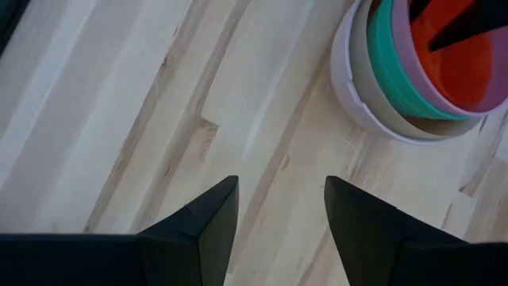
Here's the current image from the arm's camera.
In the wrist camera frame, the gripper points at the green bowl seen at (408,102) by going up.
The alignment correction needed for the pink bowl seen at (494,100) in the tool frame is 211 mm to the right and 15 mm up.
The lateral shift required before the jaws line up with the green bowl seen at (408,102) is 128 mm to the right.
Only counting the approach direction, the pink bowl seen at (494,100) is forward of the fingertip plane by 141 mm.
